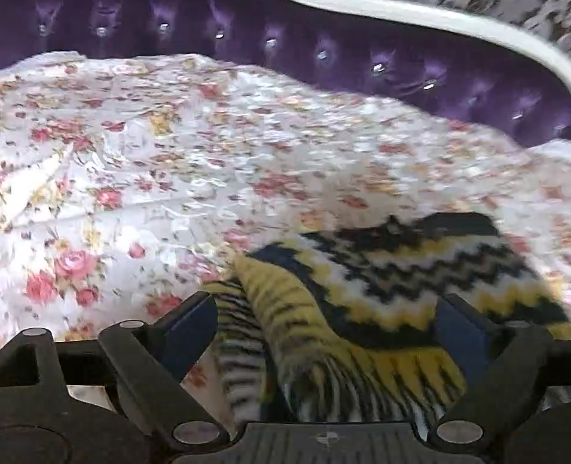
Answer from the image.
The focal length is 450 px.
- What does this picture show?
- It shows a patterned knitted item lying on a flowery bed cover, with a robot gripper in the foreground and a purple padded headboard behind.
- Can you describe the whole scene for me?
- A knitted item with zigzags and stripes in yellow, dark blue and white lies on a pale cover printed with red, pink and yellow flowers. Behind it is a purple, button-tufted headboard with a white edge. Dark gripper parts reach in along the bottom of the view.
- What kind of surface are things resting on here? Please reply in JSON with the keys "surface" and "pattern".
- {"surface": "bed", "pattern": "floral"}
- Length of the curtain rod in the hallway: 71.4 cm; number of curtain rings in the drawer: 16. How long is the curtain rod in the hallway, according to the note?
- The curtain rod in the hallway is 71.4 cm long.
- What's the depth to the floral bedspread located at (123, 171)? [cm] Tell me briefly.
- 35.2cm.
